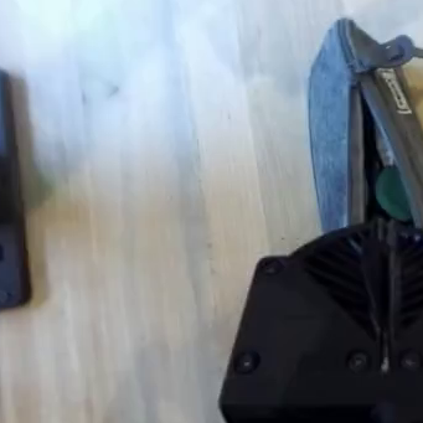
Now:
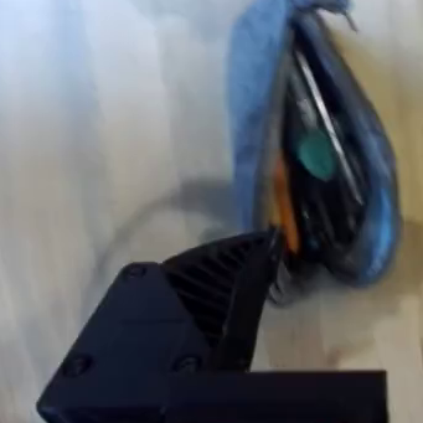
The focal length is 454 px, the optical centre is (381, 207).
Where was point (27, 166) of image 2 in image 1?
[145, 216]
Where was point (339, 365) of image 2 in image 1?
out of view
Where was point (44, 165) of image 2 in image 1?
[157, 215]
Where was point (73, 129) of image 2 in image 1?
[180, 182]
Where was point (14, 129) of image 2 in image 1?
[136, 185]
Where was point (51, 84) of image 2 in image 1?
[165, 145]
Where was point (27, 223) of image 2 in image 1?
[143, 267]
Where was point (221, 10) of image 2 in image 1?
[303, 63]
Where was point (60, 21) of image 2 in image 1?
[173, 91]
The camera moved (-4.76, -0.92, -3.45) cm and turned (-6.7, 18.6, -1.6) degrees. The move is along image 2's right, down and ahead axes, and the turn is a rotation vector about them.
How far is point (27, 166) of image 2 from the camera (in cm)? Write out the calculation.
Match in image 1: (145, 216)
Lens distortion: small
Without the rotation = (145, 216) rotated by (6.7, -18.6, 1.6) degrees = (-92, 146)
Parallax in x = -92 - 27 = -119 px
Pixels from centre = -92 - 381 = -473 px
Depth = (focal length · move right - pixels from centre · move ahead) / parallax = (454 · (-4.76) - (-473) · (-3.45)) / (-119) = (-2161.04 - 1631.85) / (-119) = -3792.89 / (-119) = 31.9 cm
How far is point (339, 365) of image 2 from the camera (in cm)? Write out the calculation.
Match in image 1: out of view, so can't triangulate
Estimated depth ≈ 39.6 cm
